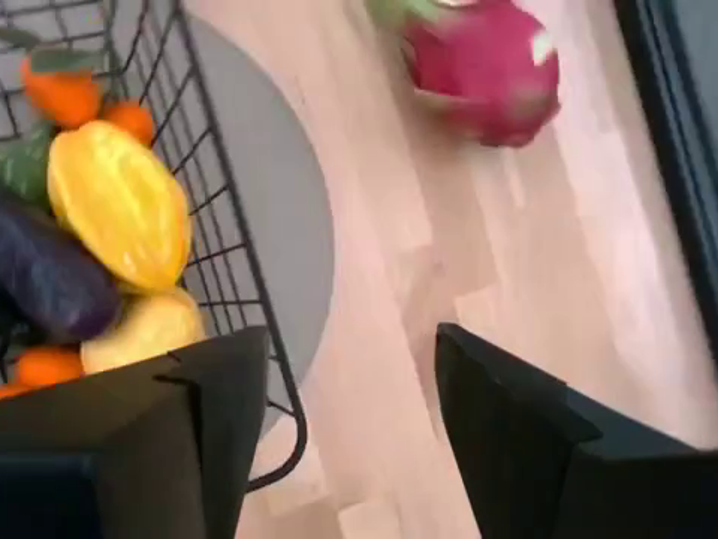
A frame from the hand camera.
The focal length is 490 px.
<question>To get closer to the purple eggplant, which way should the gripper slide sideways in the camera's view, right or left?</question>
<answer>Left.</answer>
<question>Does the purple eggplant appear somewhere other than left of the photo's centre?</question>
<answer>No.</answer>
